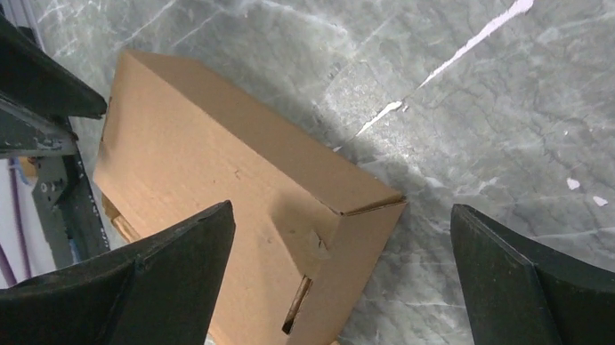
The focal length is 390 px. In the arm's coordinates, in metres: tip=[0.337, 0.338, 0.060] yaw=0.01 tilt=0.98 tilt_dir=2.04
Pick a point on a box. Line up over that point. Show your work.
Box: pixel (199, 148)
Spot straight below the gripper: (342, 211)
Offset right in the image ≈ -0.081 m
Offset up in the image ≈ 0.026 m
Image right, in the arm's axes = (cos(yaw), sin(yaw)) = (cos(0.01), sin(0.01)) = (1.000, 0.010)
Image up, in the arm's axes = (-sin(yaw), cos(yaw)) = (-0.010, 1.000)
Move = offset right × image right + offset up × image up = -0.081 × (1.000, 0.010) + 0.026 × (-0.010, 1.000) = (-0.081, 0.025) m
Target = tip + move = (0.337, 0.338) + (-0.081, 0.025) = (0.256, 0.363) m
Length of the move = √((-0.081)² + 0.025²) = 0.085 m
Lined up before moving (within 0.02 m)? 0.085 ≥ 0.02, so no
